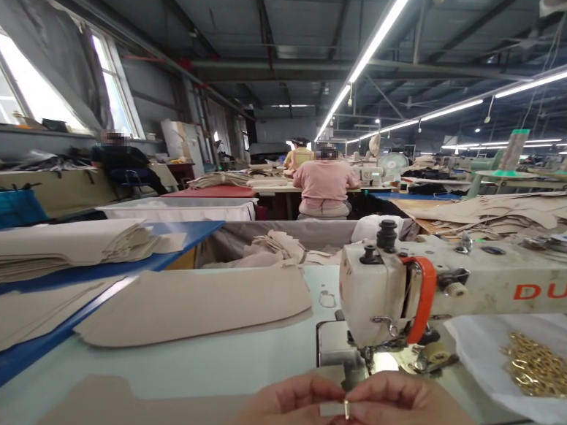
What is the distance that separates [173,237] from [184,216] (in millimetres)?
634

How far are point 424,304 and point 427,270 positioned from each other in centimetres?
3.3

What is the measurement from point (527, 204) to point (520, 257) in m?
0.88

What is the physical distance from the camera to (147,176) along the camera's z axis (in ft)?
12.08

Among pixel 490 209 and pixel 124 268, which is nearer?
pixel 124 268

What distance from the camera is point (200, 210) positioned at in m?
1.41

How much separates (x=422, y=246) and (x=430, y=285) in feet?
0.28

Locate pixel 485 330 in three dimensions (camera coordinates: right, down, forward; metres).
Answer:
(0.302, 0.242, 0.277)

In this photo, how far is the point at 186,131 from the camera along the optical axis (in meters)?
6.33

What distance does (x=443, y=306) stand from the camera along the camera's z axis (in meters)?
0.17

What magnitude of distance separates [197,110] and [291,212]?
18.799ft

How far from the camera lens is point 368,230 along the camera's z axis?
100.2 centimetres

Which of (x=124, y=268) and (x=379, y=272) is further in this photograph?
(x=124, y=268)

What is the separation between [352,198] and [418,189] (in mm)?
575

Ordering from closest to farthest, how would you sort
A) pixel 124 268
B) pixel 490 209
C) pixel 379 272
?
1. pixel 379 272
2. pixel 124 268
3. pixel 490 209

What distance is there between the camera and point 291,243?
72.4 cm

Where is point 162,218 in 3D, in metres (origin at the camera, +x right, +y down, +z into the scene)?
(-0.591, 0.046, 1.435)

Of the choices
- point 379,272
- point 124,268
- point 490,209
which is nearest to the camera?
point 379,272

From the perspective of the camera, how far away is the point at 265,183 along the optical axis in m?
2.05

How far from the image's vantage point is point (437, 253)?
0.617 ft

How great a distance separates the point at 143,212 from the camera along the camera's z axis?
1.48m

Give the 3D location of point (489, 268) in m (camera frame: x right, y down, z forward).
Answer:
(0.176, 0.064, 0.161)
